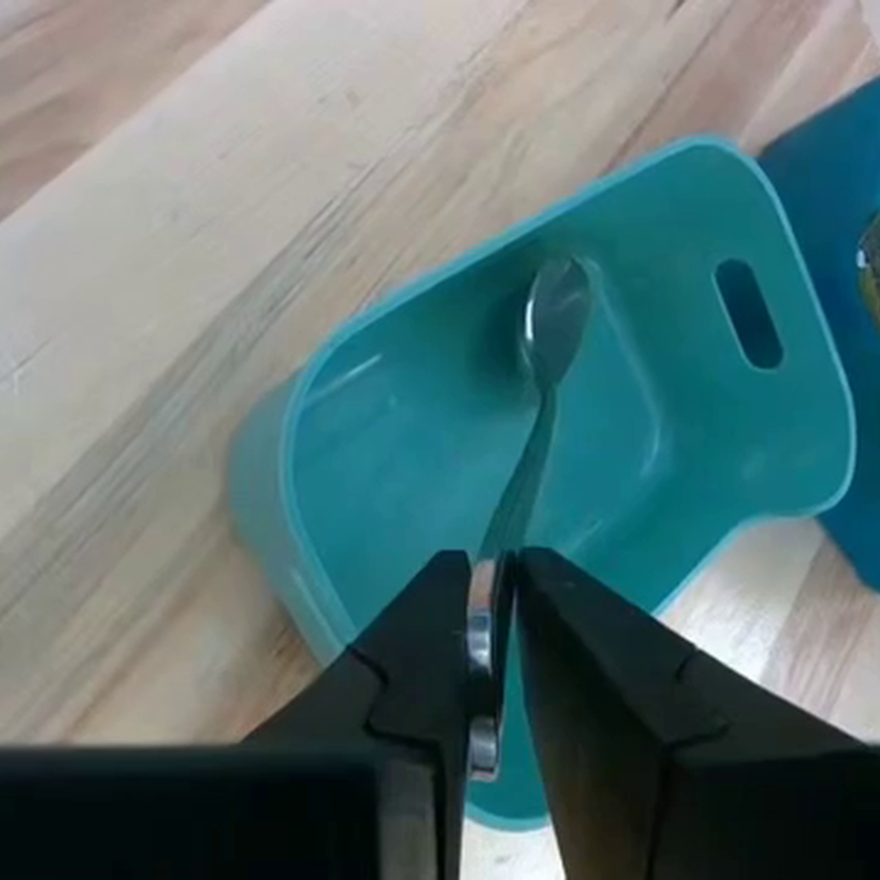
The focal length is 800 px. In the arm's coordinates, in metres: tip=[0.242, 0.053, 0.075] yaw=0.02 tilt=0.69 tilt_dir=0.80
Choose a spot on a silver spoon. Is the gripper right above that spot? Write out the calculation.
Silver spoon: at (556, 321)
Where the gripper would land: (283, 567)
Offset right in the image ≈ 0.074 m
Offset up in the image ≈ 0.067 m
Image right, in the arm's axes = (cos(yaw), sin(yaw)) = (cos(0.02), sin(0.02)) = (1.000, 0.020)
Image up, in the arm's axes = (-sin(yaw), cos(yaw)) = (-0.020, 1.000)
Move = offset right · image right + offset up · image up = 0.074 · (1.000, 0.020) + 0.067 · (-0.020, 1.000) = (0.073, 0.068) m
Target = tip + move = (0.242, 0.053) + (0.073, 0.068) = (0.315, 0.121) m
Length of the move = √(0.073² + 0.068²) = 0.100 m
Lined up (within 0.02 m)? 0.100 ≥ 0.02, so no
